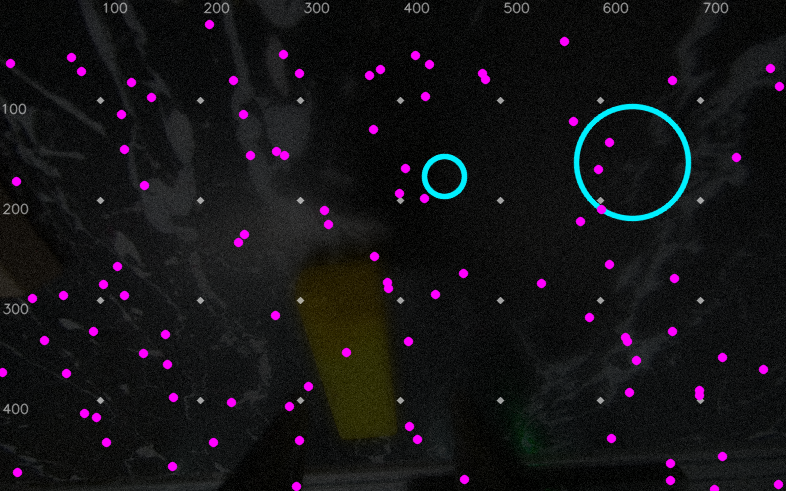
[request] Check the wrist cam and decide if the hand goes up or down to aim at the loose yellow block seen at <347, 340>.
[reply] Needs to go up.
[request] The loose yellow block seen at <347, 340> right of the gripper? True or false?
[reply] False.
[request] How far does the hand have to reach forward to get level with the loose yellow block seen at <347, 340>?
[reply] 0.016 m along the approach axis.
